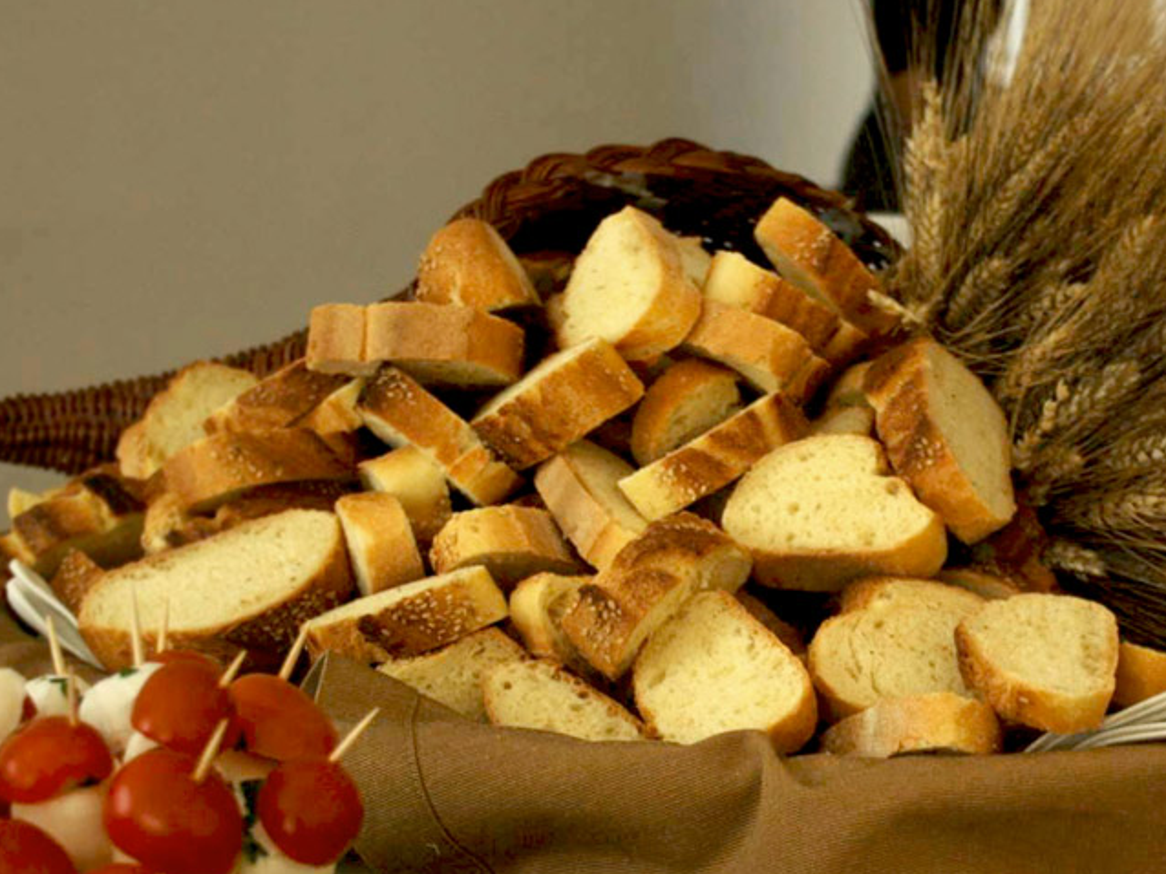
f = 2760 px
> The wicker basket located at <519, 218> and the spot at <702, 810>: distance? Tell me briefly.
I get 41.5 cm.
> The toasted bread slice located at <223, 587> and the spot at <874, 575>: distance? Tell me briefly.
I get 24.8 cm.
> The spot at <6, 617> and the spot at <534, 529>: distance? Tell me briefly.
I get 22.8 cm.
